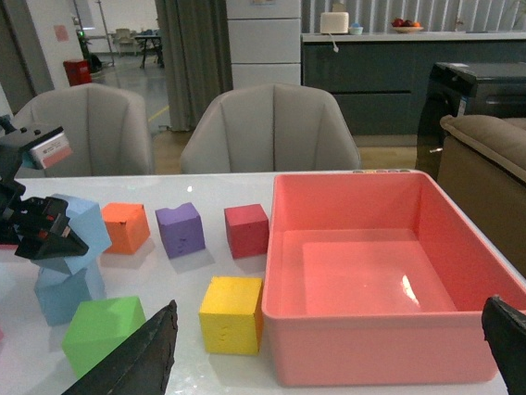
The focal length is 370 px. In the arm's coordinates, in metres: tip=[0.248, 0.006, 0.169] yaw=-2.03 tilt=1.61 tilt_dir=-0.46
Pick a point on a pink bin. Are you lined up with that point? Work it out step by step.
Pink bin: at (377, 347)
Where the gripper would land, going straight down: below the image
Offset right in the image ≈ 0.070 m
Offset up in the image ≈ 0.168 m
Image right, in the arm's axes = (cos(yaw), sin(yaw)) = (cos(-2.03), sin(-2.03)) = (-0.443, -0.896)
Image up, in the arm's axes = (-sin(yaw), cos(yaw)) = (0.896, -0.443)
Move = offset right · image right + offset up · image up = 0.070 · (-0.443, -0.896) + 0.168 · (0.896, -0.443) = (0.120, -0.137) m
Goal = tip + move = (0.248, 0.006) + (0.120, -0.137) = (0.368, -0.131) m
Length of the move = √(0.120² + (-0.137)²) = 0.182 m
Lined up (within 0.02 m)? 0.182 ≥ 0.02, so no
